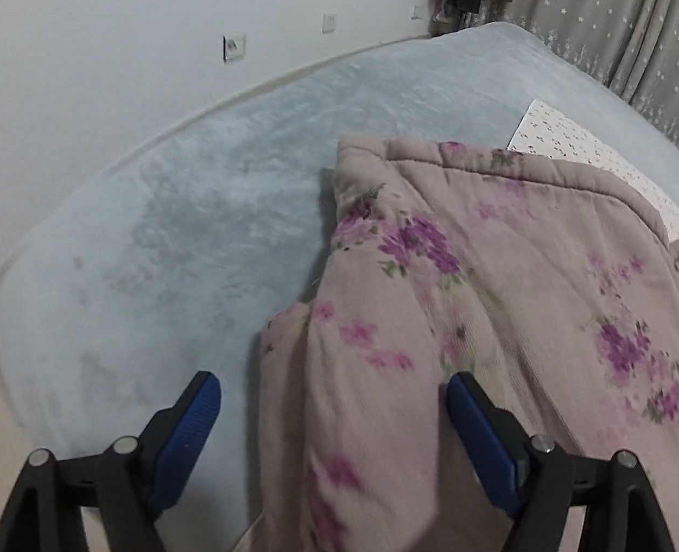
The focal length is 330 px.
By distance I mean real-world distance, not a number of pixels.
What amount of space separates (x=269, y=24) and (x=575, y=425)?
3.915 ft

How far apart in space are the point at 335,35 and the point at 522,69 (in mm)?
842

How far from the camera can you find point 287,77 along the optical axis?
1.049 metres

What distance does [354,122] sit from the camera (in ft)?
0.935

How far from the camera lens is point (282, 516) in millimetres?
86

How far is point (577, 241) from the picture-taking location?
0.511ft

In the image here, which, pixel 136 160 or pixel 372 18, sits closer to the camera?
pixel 136 160

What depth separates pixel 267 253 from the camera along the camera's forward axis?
0.186 meters

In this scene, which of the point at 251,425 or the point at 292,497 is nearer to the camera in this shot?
the point at 292,497

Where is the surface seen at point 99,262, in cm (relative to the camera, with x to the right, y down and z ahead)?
(-14.3, -1.0, 16.4)

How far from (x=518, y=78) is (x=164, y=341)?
2.428 ft

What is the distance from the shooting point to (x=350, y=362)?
0.309 feet

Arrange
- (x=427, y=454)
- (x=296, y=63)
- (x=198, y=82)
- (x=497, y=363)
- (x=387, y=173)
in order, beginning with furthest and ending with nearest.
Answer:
(x=296, y=63)
(x=198, y=82)
(x=387, y=173)
(x=497, y=363)
(x=427, y=454)

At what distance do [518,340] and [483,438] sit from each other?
0.185ft

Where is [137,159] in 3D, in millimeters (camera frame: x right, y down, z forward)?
(-155, -92, 215)

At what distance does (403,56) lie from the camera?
0.442 metres

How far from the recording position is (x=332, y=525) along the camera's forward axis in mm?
69

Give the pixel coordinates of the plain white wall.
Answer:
[74, 56]
